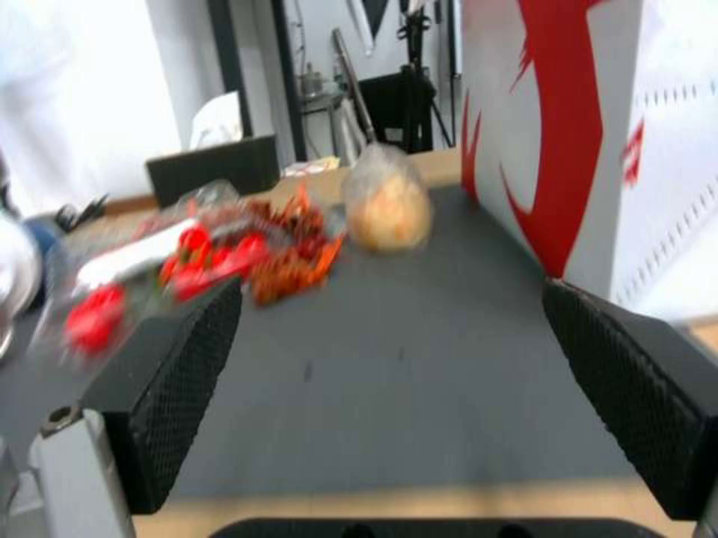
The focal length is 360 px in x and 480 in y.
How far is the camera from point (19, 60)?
769 millimetres

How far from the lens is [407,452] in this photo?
0.572 feet

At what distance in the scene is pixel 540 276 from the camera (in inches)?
10.88

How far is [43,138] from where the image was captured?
815 mm

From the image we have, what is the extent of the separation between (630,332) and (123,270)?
44.3 cm

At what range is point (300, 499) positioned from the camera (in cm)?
16.5

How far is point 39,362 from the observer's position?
31.0cm

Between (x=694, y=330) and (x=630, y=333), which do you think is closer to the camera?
(x=630, y=333)

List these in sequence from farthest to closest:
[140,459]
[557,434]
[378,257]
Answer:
[378,257] → [557,434] → [140,459]

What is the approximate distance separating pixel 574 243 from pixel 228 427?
0.225 metres

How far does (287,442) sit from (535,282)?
19.6cm

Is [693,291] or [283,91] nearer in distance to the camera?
[693,291]

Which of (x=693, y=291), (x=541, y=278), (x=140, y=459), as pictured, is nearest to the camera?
(x=140, y=459)

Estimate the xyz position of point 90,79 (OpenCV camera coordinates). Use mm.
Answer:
(-539, -286, 719)

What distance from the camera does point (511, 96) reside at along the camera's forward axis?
0.271m

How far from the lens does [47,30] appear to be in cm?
74.4

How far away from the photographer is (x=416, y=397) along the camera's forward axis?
201mm

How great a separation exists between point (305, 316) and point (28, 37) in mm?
884

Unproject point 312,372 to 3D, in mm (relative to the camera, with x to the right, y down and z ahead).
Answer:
(-31, 50, 236)

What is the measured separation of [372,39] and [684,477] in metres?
1.299

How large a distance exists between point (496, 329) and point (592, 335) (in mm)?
143

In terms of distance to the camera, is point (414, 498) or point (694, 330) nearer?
point (414, 498)

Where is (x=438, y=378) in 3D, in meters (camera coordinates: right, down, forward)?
(0.045, 0.047, 0.210)
